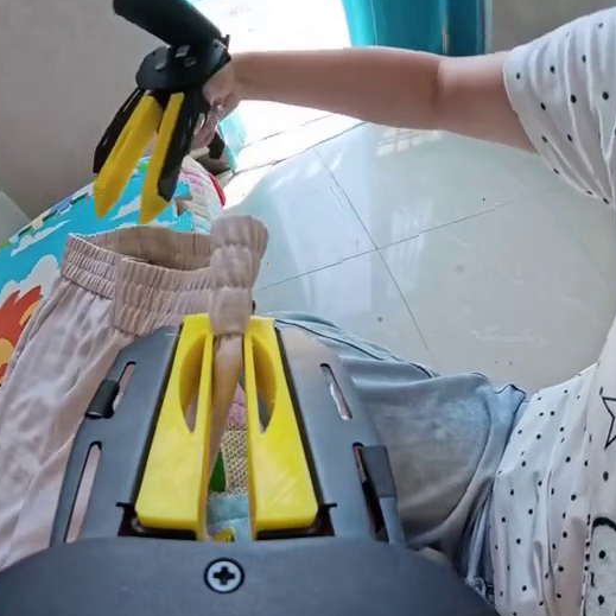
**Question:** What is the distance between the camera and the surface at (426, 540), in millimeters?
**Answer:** 399mm

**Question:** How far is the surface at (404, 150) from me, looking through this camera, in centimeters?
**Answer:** 143.8cm

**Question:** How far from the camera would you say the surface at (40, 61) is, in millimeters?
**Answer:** 864mm

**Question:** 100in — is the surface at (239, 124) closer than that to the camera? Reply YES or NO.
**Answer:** YES

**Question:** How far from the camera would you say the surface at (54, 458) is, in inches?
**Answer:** 11.9in

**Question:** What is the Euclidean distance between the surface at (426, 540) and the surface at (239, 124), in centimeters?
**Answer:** 182.6cm

